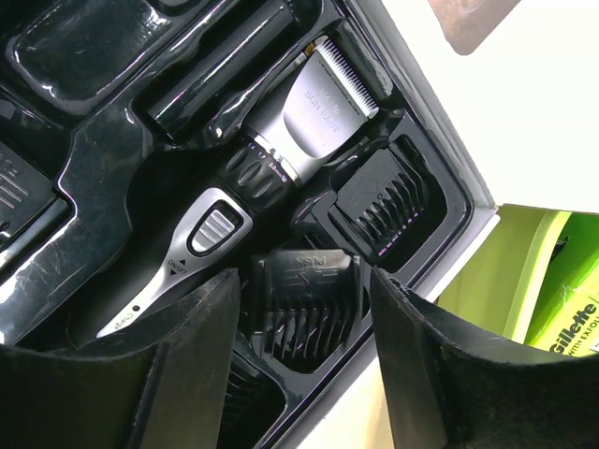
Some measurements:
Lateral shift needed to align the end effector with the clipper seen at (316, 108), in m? Just about 0.005 meters right.
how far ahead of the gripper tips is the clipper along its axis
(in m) About 0.058 meters.
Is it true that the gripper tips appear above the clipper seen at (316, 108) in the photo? No.
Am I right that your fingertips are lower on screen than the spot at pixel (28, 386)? No.
